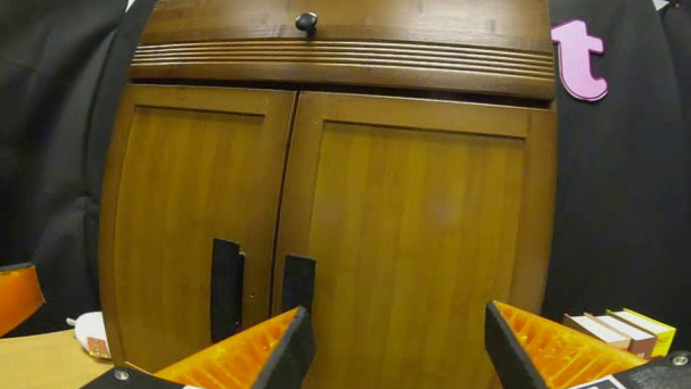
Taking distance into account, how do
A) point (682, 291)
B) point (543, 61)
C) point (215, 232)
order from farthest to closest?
1. point (682, 291)
2. point (215, 232)
3. point (543, 61)

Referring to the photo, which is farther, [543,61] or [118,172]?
[118,172]

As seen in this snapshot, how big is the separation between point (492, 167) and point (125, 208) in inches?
18.80

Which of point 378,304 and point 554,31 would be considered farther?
point 554,31

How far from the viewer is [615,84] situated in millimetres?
831

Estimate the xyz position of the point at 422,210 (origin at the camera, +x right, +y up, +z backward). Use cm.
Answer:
(7.9, -2.0, -37.3)

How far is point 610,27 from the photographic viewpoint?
2.767 ft

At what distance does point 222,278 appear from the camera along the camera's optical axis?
1.231 ft

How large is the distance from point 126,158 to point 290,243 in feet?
0.920

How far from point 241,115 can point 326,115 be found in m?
0.108

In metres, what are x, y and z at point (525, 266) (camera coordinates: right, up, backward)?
(0.182, -0.092, -0.342)

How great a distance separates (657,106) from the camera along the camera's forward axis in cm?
78.8

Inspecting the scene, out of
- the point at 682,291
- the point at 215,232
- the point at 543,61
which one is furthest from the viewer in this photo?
the point at 682,291

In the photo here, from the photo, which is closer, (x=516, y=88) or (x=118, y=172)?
(x=516, y=88)

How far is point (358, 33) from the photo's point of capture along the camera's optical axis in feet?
1.313

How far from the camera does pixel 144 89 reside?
1.486ft

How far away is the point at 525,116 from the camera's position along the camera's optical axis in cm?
34.4

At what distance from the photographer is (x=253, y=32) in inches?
16.82

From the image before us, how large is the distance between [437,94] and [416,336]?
0.307 m

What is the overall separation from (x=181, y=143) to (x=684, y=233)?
1265 mm

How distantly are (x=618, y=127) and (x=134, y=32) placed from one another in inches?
68.65

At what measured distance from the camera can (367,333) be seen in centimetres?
38.5

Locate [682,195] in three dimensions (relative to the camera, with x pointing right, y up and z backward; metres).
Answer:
(0.988, -0.056, -0.747)
